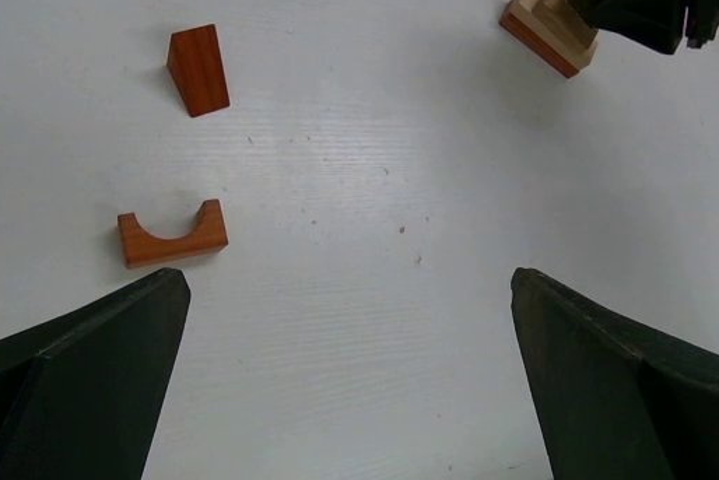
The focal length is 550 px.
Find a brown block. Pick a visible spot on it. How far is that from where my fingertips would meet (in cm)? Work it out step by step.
Where the fingertips would meet: pixel (346, 279), depth ~ 14.9 cm
Brown block: pixel (193, 53), depth ~ 34.7 cm
Forward = object depth - fingertip depth = 34.7 - 14.9 = 19.8 cm
Right of the fingertips ~ -10.5 cm
Down from the fingertips ~ -12.1 cm
Straight-line distance = sqrt(forward**2 + right**2 + down**2) = sqrt(19.8**2 + (-10.5)**2 + (-12.1)**2) = 25.5 cm
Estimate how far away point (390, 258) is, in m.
0.41
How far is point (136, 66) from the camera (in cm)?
36.1
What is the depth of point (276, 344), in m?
0.36
